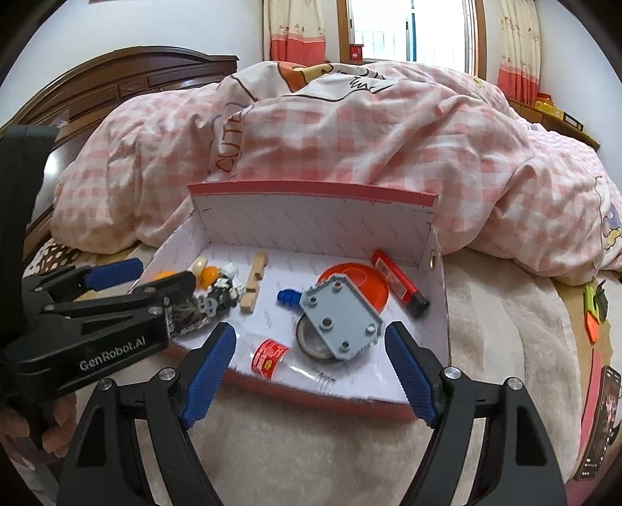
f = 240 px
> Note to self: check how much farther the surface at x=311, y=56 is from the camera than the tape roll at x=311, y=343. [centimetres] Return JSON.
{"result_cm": 155.0}
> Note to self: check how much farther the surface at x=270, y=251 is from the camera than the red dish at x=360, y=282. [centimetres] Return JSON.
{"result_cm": 8.1}
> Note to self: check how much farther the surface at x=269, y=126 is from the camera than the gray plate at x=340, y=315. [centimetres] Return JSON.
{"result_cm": 4.8}
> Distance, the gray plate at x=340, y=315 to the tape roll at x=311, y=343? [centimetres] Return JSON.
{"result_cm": 3.1}
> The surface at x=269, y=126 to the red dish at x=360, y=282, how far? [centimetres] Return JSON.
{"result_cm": 19.0}
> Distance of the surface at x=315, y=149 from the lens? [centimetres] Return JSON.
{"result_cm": 22.7}
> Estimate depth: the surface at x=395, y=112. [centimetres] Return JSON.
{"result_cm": 20.4}
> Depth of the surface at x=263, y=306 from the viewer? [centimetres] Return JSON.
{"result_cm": 22.4}
